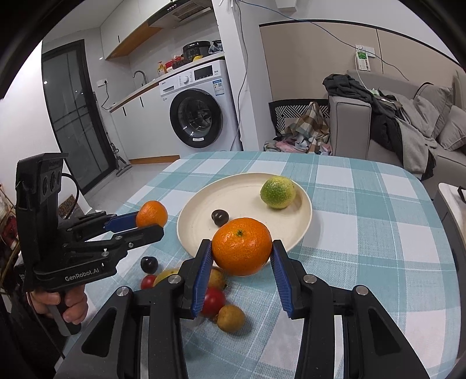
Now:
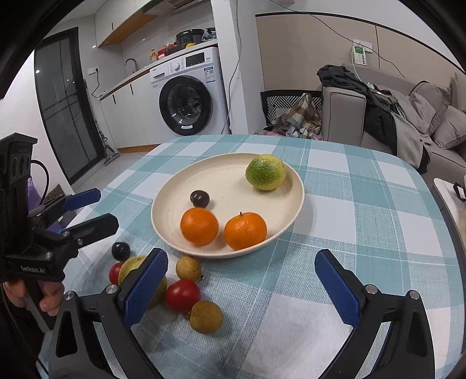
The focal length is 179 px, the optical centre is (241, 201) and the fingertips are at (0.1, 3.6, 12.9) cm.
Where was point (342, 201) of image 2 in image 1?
[347, 215]
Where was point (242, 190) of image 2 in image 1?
[257, 208]
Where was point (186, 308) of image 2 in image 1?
[214, 312]
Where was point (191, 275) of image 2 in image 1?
[216, 283]
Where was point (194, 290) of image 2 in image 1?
[220, 296]
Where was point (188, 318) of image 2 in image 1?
[215, 320]
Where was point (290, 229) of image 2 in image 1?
[300, 243]
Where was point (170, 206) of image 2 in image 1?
[193, 223]
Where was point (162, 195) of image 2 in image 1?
[185, 213]
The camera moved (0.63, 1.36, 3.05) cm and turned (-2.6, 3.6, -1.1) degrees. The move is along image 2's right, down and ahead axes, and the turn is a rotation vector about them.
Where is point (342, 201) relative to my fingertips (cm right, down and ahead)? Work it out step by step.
In image 1: (347, 215)
Lens distortion: too large to triangulate
Estimated depth ≈ 21.2 cm
Right of the camera ≈ 13.6 cm
Down from the camera ≈ -0.1 cm
Offset = (right, down, depth) - fingertips = (13.6, -0.1, 21.2) - (0.1, 3.6, 12.9) = (13.5, -3.7, 8.3) cm
Would the fingertips close on that exact spot? no
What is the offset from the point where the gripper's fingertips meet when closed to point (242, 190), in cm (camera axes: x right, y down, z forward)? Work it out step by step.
In image 1: (257, 208)
Lens distortion: small
With the camera's turn undone = (257, 208) rotated by (2.6, -3.6, 1.1) degrees = (246, 200)
Shift in y = 200 - 190 = 10 px
Pixels from centre = 200 - 201 = -1 px
Depth = (focal length × move down - pixels from centre × move ahead) / shift = (179 × 1.36 - (-1) × 3.05) / 10 = (243.44 - (-3.05)) / 10 = 246.49 / 10 = 24.6 cm
Right of the camera = (x - centre x) × depth / focal length = (242 - 241) × 24.6 / 179 = 0.1 cm
Down from the camera = (y - centre y) × depth / focal length = (190 - 201) × 24.6 / 179 = -1.5 cm
Offset = (right, down, depth) - fingertips = (0.1, -1.5, 24.6) - (0.1, 3.6, 12.9) = (0.0, -5.1, 11.7) cm
Would the fingertips close on that exact spot? no
